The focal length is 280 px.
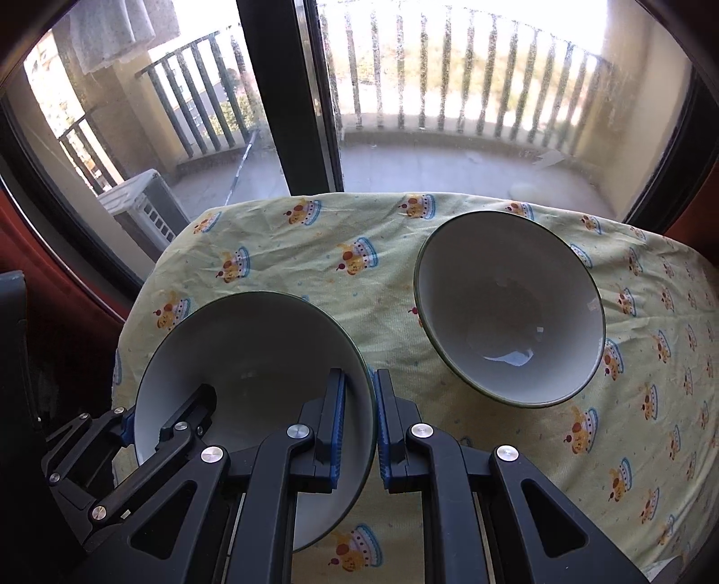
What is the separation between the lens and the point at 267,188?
1.422 m

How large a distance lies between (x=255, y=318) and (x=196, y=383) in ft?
0.176

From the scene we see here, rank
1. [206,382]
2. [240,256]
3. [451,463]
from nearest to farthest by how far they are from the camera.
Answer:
[451,463] < [206,382] < [240,256]

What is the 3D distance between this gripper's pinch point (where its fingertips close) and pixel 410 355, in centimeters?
7.1

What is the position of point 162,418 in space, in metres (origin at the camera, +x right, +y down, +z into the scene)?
(-0.103, 0.058, 0.111)

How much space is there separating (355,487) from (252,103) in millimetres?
2077

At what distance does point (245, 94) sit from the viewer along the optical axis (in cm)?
132.1

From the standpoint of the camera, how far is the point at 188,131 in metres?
1.527

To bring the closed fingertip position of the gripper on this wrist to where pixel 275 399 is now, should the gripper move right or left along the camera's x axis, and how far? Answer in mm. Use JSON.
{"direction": "left", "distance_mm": 45}

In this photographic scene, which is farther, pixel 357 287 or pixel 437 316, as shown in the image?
pixel 357 287

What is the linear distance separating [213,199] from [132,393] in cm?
163.4

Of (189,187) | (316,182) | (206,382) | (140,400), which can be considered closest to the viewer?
(140,400)

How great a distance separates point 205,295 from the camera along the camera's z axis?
0.745ft

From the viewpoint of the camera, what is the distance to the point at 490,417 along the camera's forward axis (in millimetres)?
164

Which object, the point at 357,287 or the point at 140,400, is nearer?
the point at 140,400

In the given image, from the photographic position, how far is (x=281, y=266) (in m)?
0.235

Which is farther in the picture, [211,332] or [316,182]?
[316,182]

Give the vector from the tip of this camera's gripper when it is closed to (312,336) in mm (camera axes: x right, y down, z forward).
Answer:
(-23, -23, 1)

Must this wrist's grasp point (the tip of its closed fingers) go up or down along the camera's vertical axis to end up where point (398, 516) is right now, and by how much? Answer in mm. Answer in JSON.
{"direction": "down", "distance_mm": 97}

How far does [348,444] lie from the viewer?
4.12 inches

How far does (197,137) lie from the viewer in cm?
158.5

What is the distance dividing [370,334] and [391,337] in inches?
0.60

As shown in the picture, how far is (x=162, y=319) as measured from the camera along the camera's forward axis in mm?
210

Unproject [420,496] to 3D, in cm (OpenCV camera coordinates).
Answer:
(4.0, 12.1, 14.4)

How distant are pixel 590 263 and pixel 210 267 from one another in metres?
0.389

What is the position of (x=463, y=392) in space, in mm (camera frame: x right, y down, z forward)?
(73, 58, 174)

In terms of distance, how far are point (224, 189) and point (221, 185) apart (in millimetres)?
71
